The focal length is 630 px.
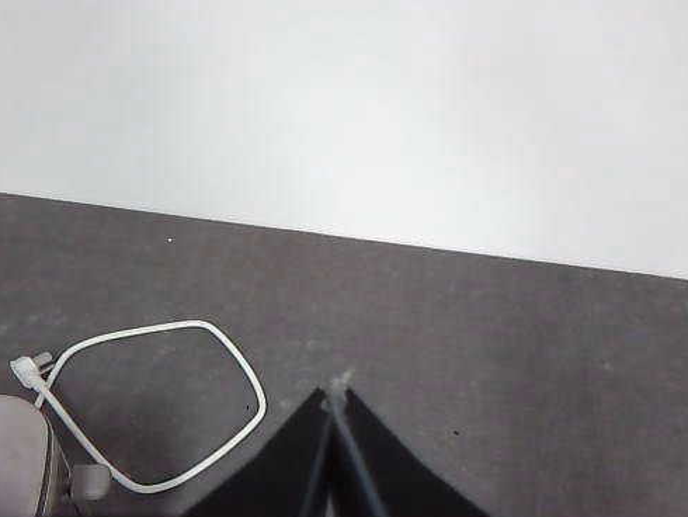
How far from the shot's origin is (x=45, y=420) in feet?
1.483

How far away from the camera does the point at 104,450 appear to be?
634mm

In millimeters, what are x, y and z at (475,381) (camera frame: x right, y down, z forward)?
(152, 143, 729)

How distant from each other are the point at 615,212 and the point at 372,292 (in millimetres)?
323

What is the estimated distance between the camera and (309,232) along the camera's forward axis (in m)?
0.884

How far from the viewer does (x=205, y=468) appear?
62.9cm

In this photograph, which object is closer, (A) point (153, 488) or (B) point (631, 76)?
(A) point (153, 488)

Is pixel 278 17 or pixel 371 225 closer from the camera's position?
pixel 278 17

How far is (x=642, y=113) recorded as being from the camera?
0.710 m

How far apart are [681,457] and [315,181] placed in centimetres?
52.9

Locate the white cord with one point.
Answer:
(152, 408)

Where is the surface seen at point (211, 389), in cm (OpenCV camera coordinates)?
(-14.6, 14.5, 69.4)

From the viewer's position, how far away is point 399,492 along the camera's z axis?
86mm

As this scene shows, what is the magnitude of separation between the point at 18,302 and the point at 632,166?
746 mm

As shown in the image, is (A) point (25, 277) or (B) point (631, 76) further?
(A) point (25, 277)

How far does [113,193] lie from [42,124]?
12.0 cm

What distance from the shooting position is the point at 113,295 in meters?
0.774

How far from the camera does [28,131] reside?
31.93 inches
